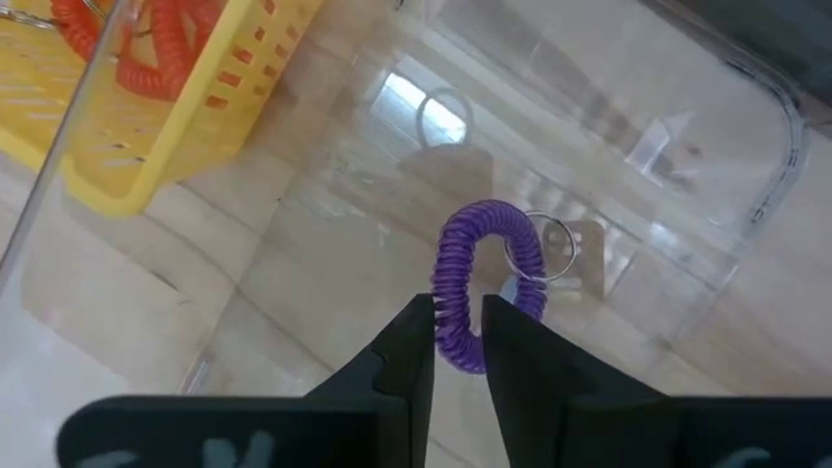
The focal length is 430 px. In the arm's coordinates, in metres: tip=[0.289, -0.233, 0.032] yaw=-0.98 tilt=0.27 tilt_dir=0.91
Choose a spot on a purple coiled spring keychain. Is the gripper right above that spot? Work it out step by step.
Purple coiled spring keychain: at (489, 216)
Going straight down, the gripper lands at: (460, 307)
Gap right in the image ≈ 0.008 m
Gap up in the image ≈ 0.022 m
Image right, in the arm's axes = (cos(yaw), sin(yaw)) = (cos(-0.98), sin(-0.98)) = (0.557, -0.830)
Image up, in the arm's axes = (-sin(yaw), cos(yaw)) = (0.830, 0.557)
Move = gap right × image right + gap up × image up = 0.008 × (0.557, -0.830) + 0.022 × (0.830, 0.557) = (0.023, 0.006) m
Goal = tip + move = (0.289, -0.233) + (0.023, 0.006) = (0.312, -0.227) m
Length of the move = √(0.023² + 0.006²) = 0.024 m
Lined up (within 0.02 m)? 0.024 ≥ 0.02, so no
